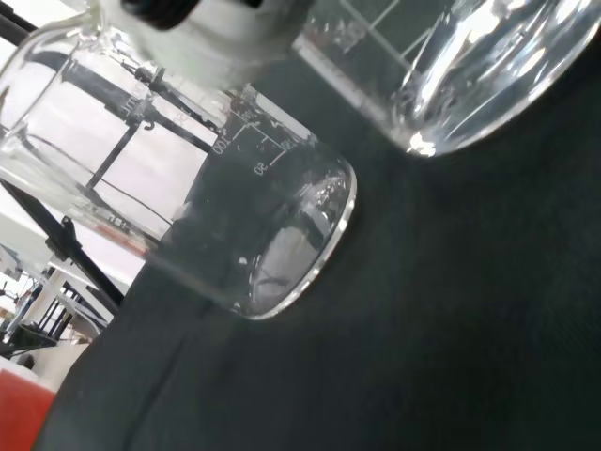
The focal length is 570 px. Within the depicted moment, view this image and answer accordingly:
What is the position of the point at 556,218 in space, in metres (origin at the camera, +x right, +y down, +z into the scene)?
(0.045, -0.001, 0.103)

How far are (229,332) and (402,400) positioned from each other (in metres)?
0.11

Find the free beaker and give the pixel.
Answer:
(470, 65)

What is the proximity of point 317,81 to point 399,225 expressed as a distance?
19.6cm

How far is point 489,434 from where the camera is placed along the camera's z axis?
0.290ft

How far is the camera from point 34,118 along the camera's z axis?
146mm

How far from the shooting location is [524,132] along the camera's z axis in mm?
126

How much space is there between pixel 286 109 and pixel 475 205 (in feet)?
0.80

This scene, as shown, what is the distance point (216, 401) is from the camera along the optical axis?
184 mm

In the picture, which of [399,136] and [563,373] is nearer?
[563,373]

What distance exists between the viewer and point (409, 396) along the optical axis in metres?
0.11

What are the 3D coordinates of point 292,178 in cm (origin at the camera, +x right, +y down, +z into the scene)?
(-0.3, -1.4, 17.5)

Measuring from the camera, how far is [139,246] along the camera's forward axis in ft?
0.56

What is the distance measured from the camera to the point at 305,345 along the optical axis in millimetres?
155

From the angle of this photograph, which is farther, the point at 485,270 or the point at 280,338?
the point at 280,338

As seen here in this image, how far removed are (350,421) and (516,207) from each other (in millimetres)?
55

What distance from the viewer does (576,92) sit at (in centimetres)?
11.9

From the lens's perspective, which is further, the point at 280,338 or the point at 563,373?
the point at 280,338

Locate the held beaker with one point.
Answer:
[235, 216]
